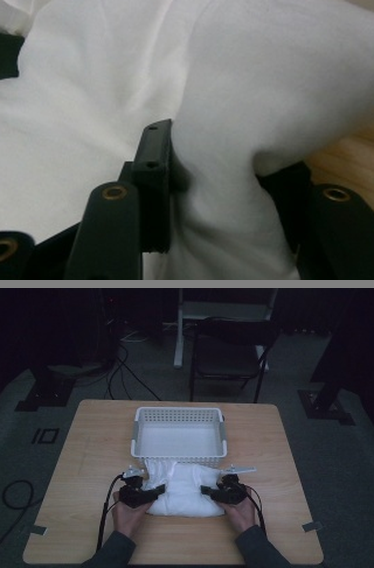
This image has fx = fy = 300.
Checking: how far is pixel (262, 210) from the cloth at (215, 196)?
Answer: 1.2 centimeters
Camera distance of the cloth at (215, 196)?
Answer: 7.7 centimeters
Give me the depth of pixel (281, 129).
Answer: 6.8 centimeters
